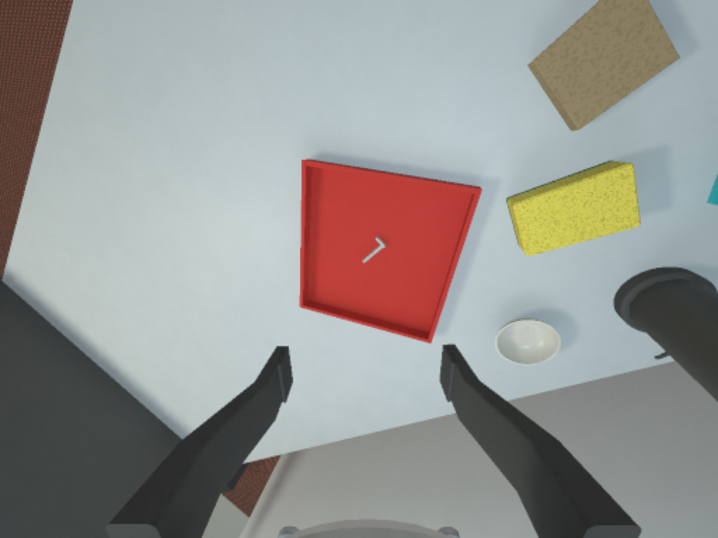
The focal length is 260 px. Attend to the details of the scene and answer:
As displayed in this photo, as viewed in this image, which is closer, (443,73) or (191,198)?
(443,73)

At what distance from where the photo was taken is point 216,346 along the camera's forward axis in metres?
0.647

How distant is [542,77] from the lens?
27.0cm

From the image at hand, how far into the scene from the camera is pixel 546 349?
397 mm

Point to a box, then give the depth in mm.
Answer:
[603,59], 249 mm

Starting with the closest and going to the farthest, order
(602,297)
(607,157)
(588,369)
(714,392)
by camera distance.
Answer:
(714,392) < (607,157) < (602,297) < (588,369)

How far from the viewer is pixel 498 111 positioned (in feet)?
0.996

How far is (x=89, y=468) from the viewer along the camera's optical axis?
0.752m

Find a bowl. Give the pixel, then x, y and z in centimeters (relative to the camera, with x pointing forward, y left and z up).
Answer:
[527,342], at (41.3, -26.6, -11.6)

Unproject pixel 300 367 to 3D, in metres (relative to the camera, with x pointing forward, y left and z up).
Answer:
(0.594, 0.132, -0.224)

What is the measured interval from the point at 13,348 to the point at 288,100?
1081 millimetres

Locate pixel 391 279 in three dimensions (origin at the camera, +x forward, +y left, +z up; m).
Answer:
(0.432, -0.054, -0.017)

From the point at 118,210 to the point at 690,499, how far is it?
112.3 cm

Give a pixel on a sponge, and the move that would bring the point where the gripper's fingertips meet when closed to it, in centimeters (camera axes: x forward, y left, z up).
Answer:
(575, 208), offset (15.0, -23.6, 11.8)

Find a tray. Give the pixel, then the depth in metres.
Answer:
(407, 254), 0.406 metres

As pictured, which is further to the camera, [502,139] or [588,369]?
[588,369]

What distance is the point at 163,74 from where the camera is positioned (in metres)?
0.392

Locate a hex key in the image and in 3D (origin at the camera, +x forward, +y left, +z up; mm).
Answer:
(375, 251), at (411, -25, 28)

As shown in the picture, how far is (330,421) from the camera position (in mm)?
651

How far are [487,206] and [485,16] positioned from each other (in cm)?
20.0

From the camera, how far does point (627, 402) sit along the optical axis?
0.552 m

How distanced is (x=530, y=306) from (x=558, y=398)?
43.3 cm
